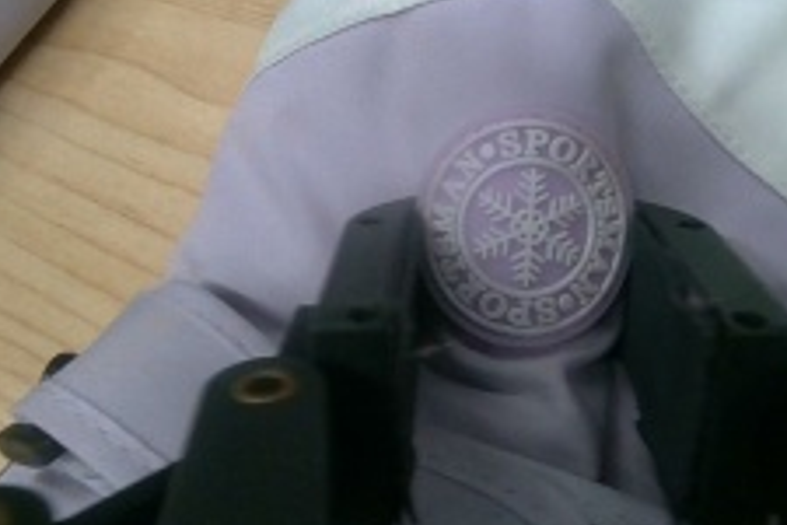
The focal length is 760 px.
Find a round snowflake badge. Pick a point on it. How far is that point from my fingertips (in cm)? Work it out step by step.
Where the fingertips would meet: pixel (506, 278), depth ≈ 11.2 cm
Round snowflake badge: pixel (519, 232), depth ≈ 8.9 cm
Ahead = object depth - fingertip depth = 8.9 - 11.2 = -2.3 cm
Right of the fingertips ≈ 0.0 cm
Down from the fingertips ≈ -0.7 cm
Total distance = √(ahead² + right² + down²) = √((-2.3)² + 0.0² + (-0.7)²) = 2.4 cm
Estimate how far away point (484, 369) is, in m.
0.09
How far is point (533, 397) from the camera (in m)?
0.09
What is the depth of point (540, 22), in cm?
9.2
